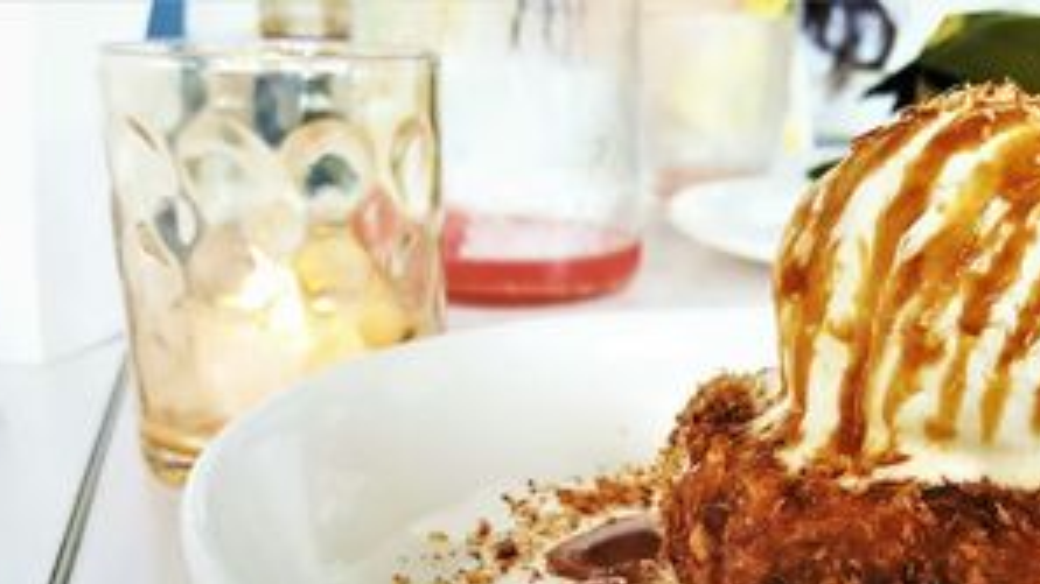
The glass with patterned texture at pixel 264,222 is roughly 2.6 in across.
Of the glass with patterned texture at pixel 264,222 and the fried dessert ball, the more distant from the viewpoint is the glass with patterned texture.
